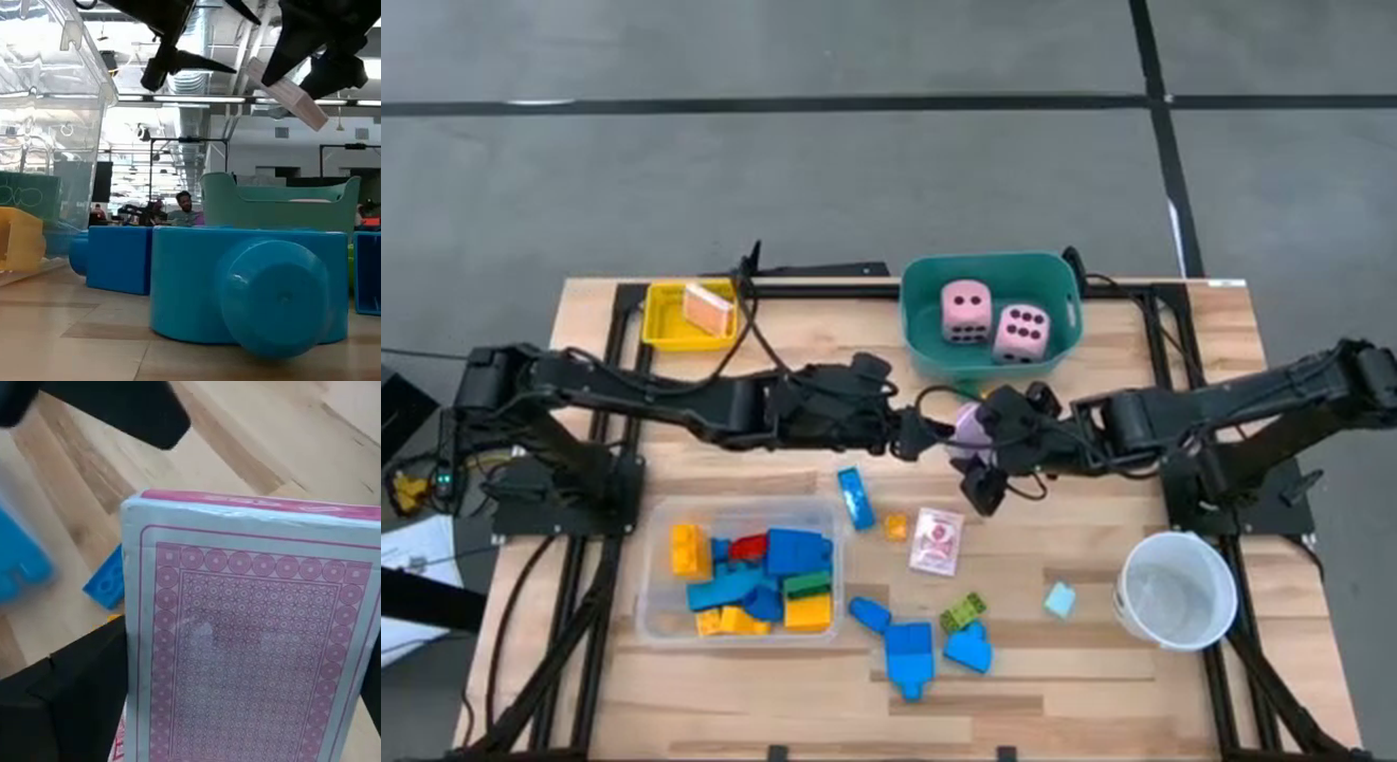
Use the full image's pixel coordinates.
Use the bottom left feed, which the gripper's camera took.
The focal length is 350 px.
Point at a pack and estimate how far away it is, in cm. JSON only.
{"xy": [259, 633], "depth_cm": 8.7}
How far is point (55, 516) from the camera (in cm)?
36.5
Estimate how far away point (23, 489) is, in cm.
38.6
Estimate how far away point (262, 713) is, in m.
0.096
